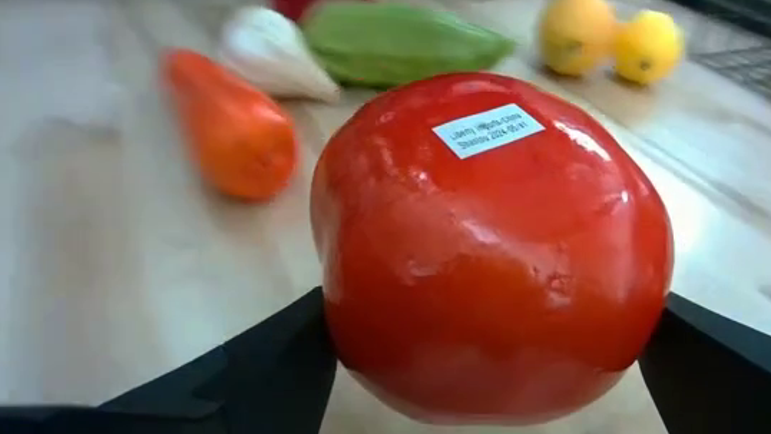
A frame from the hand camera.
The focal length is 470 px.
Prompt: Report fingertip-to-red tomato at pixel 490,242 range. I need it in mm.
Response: Approx. 37 mm.

